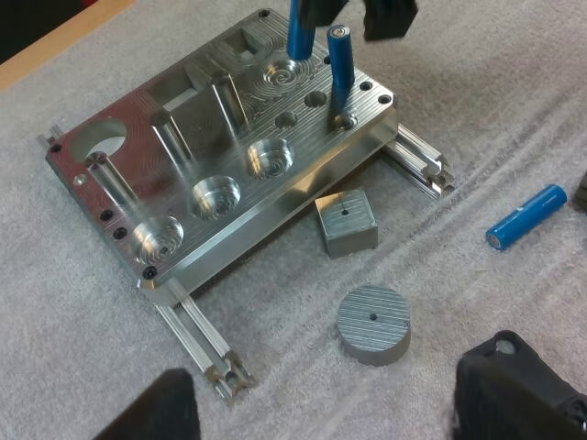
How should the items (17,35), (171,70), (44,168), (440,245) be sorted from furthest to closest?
(17,35) > (44,168) > (171,70) > (440,245)

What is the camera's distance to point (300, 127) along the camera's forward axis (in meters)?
0.443

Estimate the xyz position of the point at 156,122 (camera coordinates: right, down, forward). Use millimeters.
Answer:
(-109, -79, 410)

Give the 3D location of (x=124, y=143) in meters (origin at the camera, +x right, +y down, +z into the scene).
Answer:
(-0.150, -0.072, 0.466)

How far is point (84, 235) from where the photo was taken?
19.52 inches

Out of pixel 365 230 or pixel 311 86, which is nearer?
pixel 365 230

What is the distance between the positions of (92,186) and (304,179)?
17.0 cm

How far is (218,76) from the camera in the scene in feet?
1.394

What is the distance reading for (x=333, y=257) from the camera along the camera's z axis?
438 mm

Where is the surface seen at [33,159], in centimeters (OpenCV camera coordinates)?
(-26.9, -7.1, 55.8)

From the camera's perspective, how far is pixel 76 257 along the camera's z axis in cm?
48.5

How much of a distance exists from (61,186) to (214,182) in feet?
0.623

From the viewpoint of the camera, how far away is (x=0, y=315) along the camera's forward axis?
0.466 m

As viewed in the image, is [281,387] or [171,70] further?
[171,70]

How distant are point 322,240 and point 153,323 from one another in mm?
148

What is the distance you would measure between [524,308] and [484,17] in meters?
0.311

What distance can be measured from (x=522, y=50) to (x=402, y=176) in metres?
0.179

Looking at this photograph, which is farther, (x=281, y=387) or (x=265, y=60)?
(x=265, y=60)

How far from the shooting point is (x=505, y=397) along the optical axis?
0.083 meters

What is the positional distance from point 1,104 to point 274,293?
15.79 inches

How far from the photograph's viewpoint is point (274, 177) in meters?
0.425

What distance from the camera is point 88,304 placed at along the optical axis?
17.99 inches

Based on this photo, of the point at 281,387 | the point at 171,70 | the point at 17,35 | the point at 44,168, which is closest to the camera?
the point at 281,387
